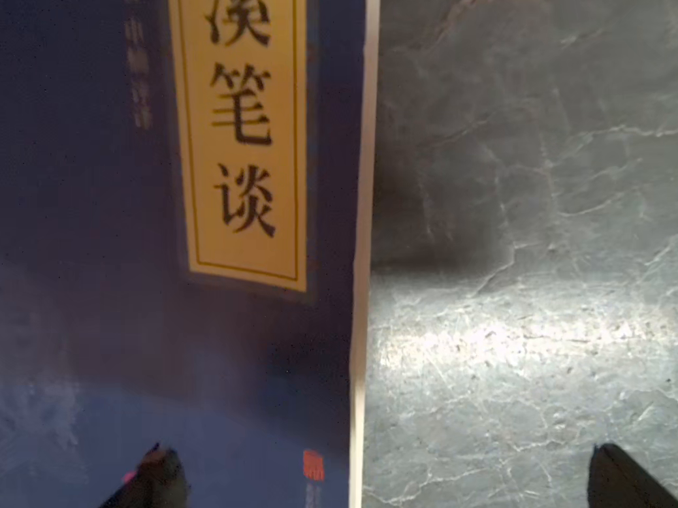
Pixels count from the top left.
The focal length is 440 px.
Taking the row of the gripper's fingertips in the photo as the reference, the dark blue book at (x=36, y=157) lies above it.
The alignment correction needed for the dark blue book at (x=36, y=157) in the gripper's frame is 8.4cm to the left and 5.3cm up.
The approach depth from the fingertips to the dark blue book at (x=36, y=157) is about 3.8cm.
